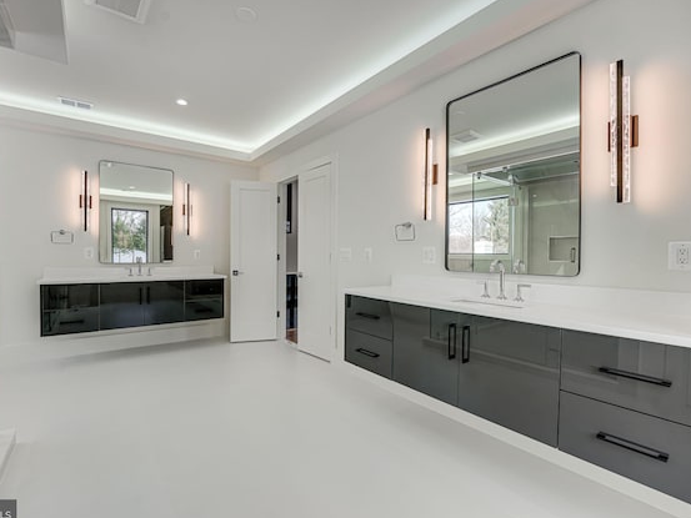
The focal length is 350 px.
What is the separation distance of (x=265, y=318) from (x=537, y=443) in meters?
3.65

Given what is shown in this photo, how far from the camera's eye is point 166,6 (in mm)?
2171

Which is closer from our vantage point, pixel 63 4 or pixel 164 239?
pixel 63 4

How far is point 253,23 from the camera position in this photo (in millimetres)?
2356

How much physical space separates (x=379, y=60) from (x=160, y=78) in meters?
1.93

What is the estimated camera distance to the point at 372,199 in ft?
10.9

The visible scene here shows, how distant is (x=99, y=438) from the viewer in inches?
85.0

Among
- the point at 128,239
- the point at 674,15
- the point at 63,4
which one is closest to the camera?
the point at 674,15

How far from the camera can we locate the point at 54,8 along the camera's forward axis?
1964 mm

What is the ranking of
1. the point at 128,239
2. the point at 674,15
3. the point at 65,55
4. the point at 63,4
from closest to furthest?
the point at 674,15
the point at 63,4
the point at 65,55
the point at 128,239

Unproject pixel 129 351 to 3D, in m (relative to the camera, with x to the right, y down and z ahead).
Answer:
(-2.64, 1.13, 4.16)

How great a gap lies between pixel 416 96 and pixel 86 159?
12.5 feet

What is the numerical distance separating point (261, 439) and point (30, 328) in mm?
3320

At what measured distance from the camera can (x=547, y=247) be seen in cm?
213

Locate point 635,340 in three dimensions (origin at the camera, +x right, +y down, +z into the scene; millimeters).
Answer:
(1081, 304, 1365)

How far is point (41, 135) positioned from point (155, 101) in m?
1.45

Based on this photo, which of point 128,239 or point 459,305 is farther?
point 128,239

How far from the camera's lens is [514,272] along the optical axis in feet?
7.51

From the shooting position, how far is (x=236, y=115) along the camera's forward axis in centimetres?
394

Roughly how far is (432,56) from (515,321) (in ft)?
5.92

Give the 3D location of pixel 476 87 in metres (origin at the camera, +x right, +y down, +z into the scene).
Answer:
(0.90, -1.18, 2.47)

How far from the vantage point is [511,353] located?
5.63 ft

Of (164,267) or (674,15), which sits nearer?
(674,15)
